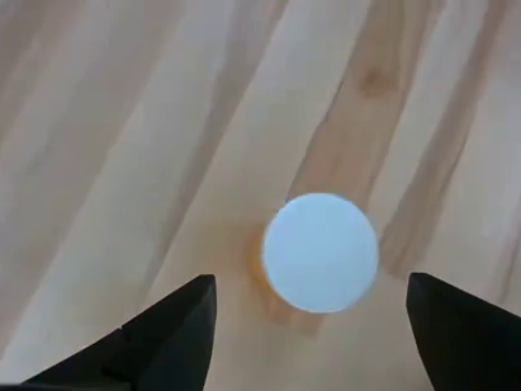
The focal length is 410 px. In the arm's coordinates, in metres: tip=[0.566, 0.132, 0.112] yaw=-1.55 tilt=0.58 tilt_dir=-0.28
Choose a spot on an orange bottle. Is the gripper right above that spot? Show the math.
Orange bottle: pixel (321, 254)
Where the gripper would land: (292, 298)
Error right in the picture ≈ 0.010 m
Error up in the picture ≈ 0.016 m
Picture right, in the arm's axes = (cos(yaw), sin(yaw)) = (cos(-1.55), sin(-1.55)) = (0.021, -1.000)
Picture up, in the arm's axes = (-sin(yaw), cos(yaw)) = (1.000, 0.021)
Move = error right × picture right + error up × picture up = 0.010 × (0.021, -1.000) + 0.016 × (1.000, 0.021) = (0.016, -0.010) m
Target = tip + move = (0.566, 0.132) + (0.016, -0.010) = (0.582, 0.122) m
Distance to move = √(0.016² + (-0.010)²) = 0.019 m
Lined up (within 0.02 m)? 0.019 < 0.02, so yes
